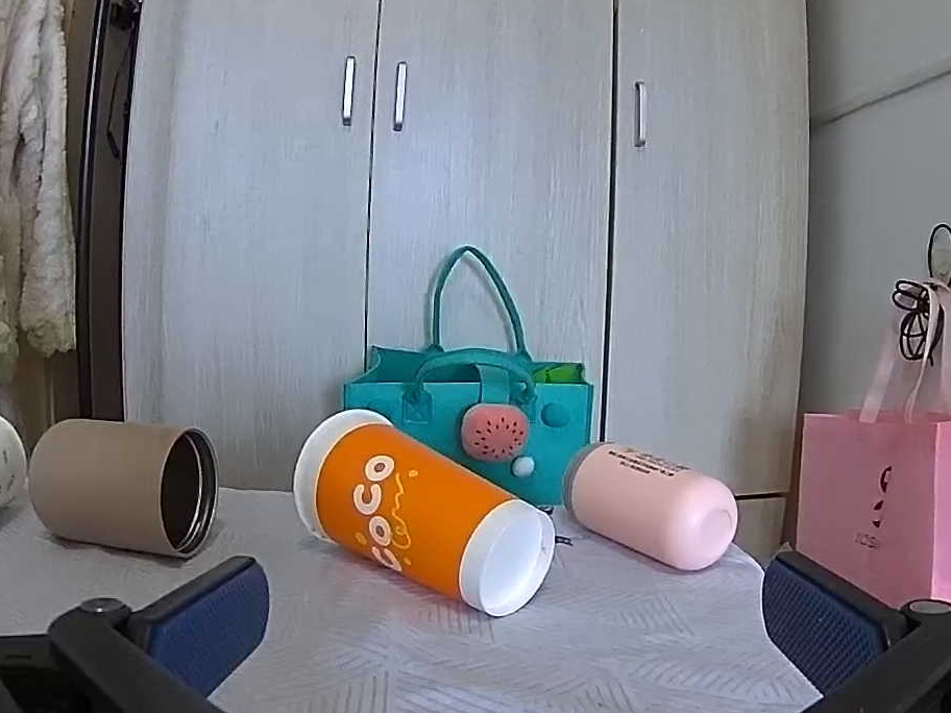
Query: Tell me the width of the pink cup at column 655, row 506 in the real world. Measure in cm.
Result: 5.9
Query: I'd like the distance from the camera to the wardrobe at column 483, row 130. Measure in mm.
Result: 1046
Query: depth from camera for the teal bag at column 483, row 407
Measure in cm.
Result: 87.5
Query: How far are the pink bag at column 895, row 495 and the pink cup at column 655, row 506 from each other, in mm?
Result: 546
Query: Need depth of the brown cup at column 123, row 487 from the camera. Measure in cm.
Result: 38.3
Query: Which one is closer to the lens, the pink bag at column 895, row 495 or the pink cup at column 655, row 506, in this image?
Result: pink cup
